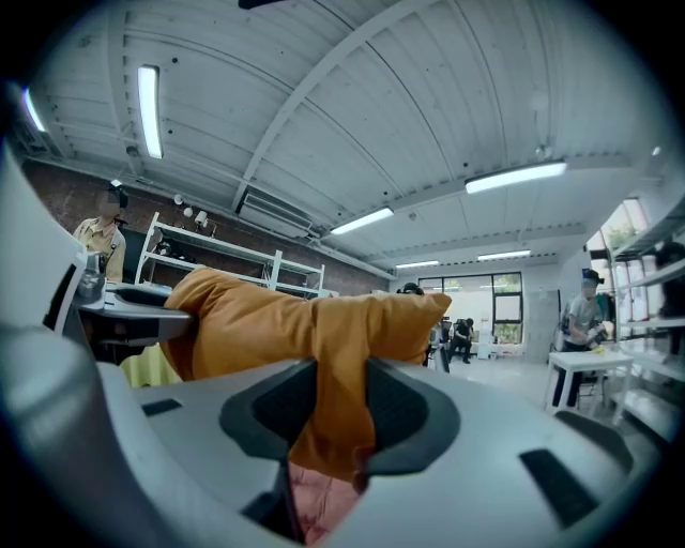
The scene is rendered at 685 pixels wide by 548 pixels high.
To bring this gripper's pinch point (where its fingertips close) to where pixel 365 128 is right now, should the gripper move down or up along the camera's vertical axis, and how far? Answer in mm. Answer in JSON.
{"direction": "up", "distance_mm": 1529}

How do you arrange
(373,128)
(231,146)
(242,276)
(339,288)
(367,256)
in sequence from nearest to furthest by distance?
(373,128)
(231,146)
(242,276)
(339,288)
(367,256)

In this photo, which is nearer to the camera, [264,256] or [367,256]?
[264,256]

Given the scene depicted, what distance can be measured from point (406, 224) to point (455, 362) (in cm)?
352.3

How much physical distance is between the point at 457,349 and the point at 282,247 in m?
5.310

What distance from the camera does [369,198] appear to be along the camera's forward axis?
2.359 meters

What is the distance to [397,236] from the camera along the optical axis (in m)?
3.482

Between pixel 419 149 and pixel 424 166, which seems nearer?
pixel 419 149

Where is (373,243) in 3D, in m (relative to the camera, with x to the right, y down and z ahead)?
(0.735, -0.859, 4.040)

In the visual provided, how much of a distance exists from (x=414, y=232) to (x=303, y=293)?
2.755 meters

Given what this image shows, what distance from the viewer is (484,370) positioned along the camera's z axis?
2.517m

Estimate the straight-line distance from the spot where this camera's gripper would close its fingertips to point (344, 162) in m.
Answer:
2.180

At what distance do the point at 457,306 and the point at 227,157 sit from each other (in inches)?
235.29

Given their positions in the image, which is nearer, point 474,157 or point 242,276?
point 474,157

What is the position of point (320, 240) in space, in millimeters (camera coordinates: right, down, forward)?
(-533, -834, 3585)

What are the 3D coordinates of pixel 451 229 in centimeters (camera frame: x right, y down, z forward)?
(214.8, -95.8, 284.5)

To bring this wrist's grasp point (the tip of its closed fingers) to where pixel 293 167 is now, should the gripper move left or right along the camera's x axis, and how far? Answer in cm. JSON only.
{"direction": "left", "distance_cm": 65.7}

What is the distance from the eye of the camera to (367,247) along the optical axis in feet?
14.172

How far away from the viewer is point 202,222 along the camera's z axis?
180.9 cm

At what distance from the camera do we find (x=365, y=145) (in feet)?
4.799

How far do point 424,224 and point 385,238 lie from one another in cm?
99.4

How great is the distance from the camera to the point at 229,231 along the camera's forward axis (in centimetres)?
254.9

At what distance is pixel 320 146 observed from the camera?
1523mm

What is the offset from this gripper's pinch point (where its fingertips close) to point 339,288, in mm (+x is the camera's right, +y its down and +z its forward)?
(-109, 252, 4229)

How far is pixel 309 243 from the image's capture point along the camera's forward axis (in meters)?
3.464

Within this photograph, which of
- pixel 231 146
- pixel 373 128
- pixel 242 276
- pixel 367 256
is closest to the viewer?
pixel 373 128

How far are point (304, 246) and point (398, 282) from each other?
3.138 m
